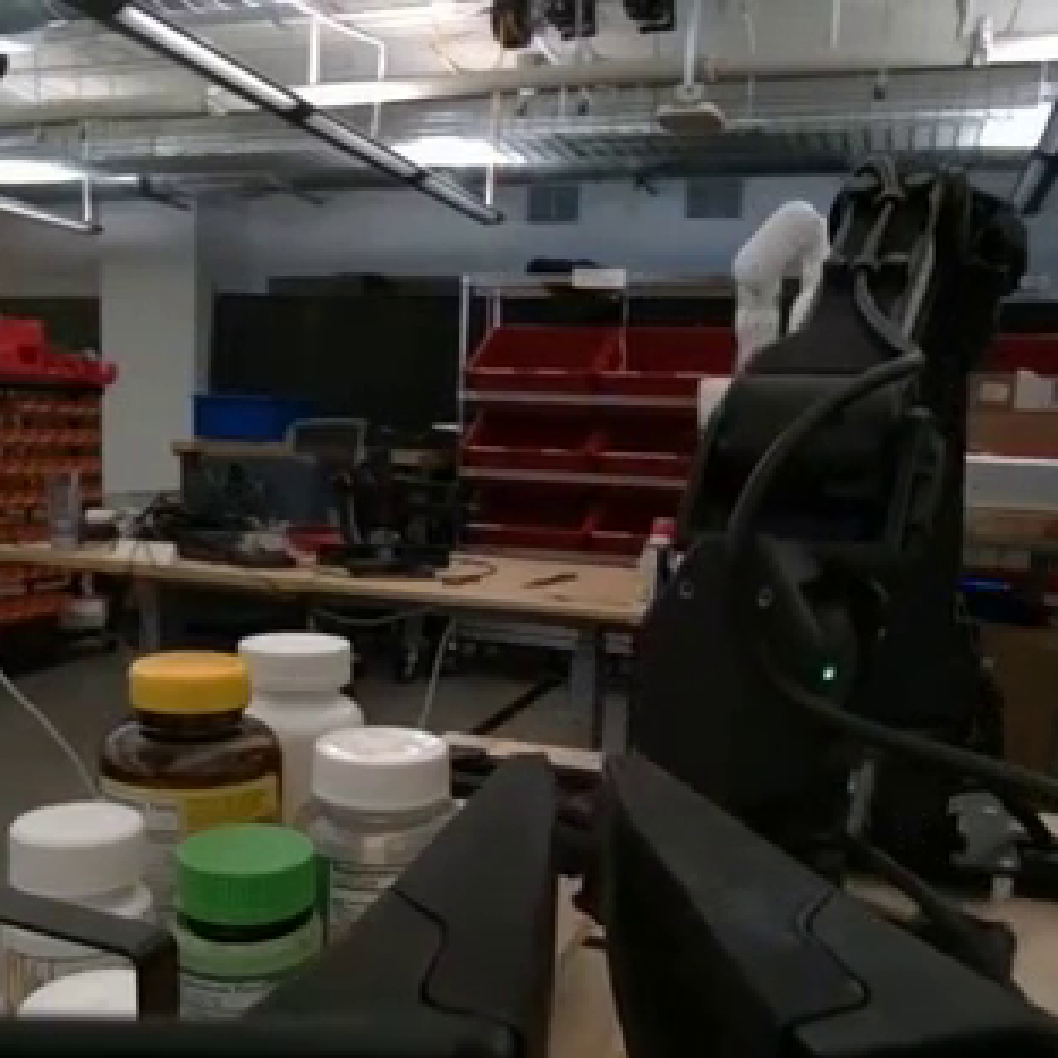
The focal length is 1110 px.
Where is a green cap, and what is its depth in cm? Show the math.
Position in the image: (250, 872)
Endpoints: (178, 875), (318, 875)
Apparent size = 318 − 178 = 140 px
Real size ≈ 4.3 cm
Distance = focal length × real size / apparent size = 1110 × 4.3 / 140 = 34.1 cm
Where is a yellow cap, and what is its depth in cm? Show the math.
Position in the image: (188, 682)
Endpoints: (130, 683), (246, 683)
Apparent size = 246 − 130 = 116 px
Real size ≈ 4.5 cm
Distance = focal length × real size / apparent size = 1110 × 4.5 / 116 = 43.1 cm
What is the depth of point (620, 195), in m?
5.180
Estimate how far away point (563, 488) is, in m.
4.132
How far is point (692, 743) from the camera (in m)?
0.335
